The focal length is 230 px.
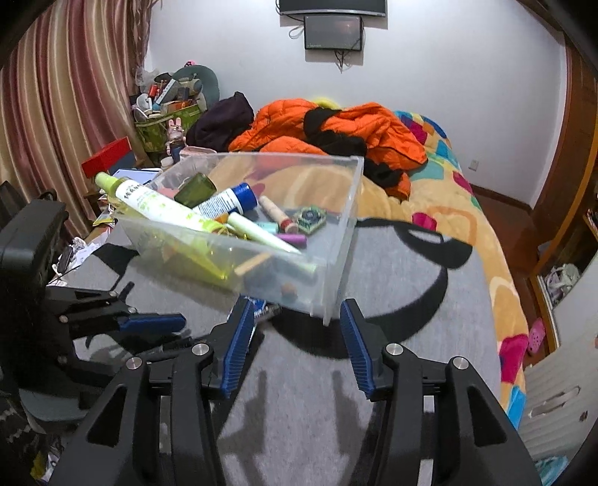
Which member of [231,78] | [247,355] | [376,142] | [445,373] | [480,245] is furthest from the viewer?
[231,78]

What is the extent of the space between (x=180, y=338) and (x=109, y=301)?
2.83 inches

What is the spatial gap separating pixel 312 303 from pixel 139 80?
2.344 m

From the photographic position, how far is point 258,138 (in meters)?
0.749

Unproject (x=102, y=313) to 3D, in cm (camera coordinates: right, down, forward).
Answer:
(-14.3, 4.9, 12.3)

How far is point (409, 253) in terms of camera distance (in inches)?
8.68

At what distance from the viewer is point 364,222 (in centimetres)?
26.7

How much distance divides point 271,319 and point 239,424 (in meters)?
0.094

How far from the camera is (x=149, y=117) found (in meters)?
1.371

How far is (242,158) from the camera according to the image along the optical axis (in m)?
0.282

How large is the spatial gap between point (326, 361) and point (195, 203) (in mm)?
254

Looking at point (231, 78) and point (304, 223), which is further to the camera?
point (231, 78)

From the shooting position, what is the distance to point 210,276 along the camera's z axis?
0.681 feet

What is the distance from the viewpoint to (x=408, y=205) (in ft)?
1.860

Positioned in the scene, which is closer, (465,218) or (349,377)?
(349,377)

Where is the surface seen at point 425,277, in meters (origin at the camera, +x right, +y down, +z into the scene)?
(0.128, 0.029, 0.197)

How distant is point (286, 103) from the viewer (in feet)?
2.398

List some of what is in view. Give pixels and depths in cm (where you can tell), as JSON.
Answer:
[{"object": "pale green pen-like stick", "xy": [262, 234], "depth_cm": 22.3}, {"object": "blue-capped tube", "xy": [228, 200], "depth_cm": 26.6}, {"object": "orange jacket", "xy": [336, 127]}, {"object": "grey mat", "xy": [411, 299], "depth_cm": 18.7}, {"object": "green-and-white bottle", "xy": [157, 204], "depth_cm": 20.1}]
